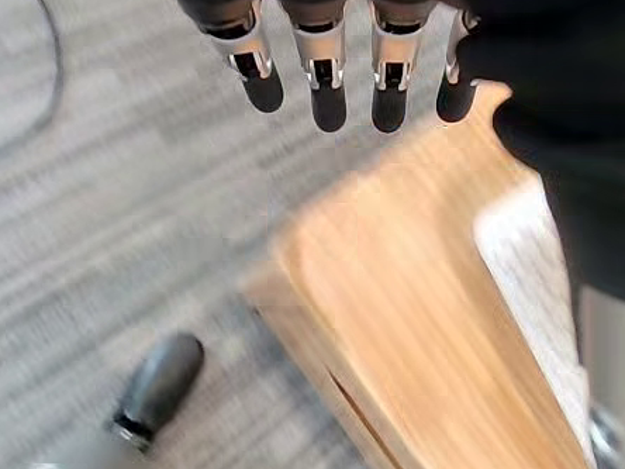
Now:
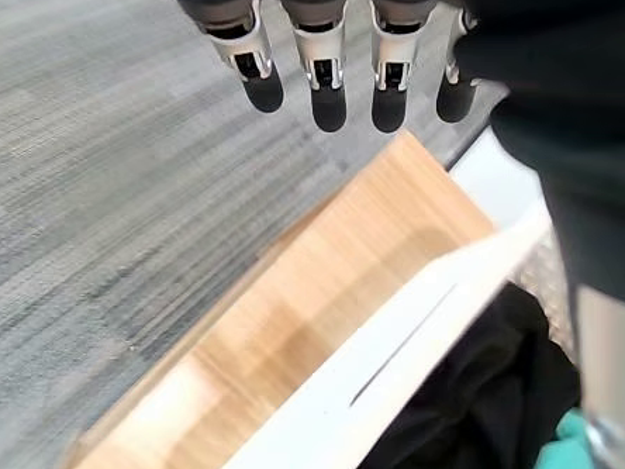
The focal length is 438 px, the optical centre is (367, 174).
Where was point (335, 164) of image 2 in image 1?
hidden
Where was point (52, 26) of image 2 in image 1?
out of view
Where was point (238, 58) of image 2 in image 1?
on the gripper
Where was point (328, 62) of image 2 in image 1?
on the gripper
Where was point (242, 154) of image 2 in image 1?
hidden
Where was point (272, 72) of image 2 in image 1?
on the gripper
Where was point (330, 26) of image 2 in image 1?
on the gripper
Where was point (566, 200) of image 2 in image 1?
on the gripper
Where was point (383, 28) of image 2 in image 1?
on the gripper
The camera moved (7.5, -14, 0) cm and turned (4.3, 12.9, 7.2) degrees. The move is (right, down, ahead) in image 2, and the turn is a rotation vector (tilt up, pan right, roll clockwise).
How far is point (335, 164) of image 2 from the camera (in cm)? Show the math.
Same point in image 1: hidden, so can't triangulate
Depth ≈ 83.4 cm
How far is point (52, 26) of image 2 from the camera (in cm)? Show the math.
Same point in image 1: out of view, so can't triangulate
Depth ≈ 66.8 cm
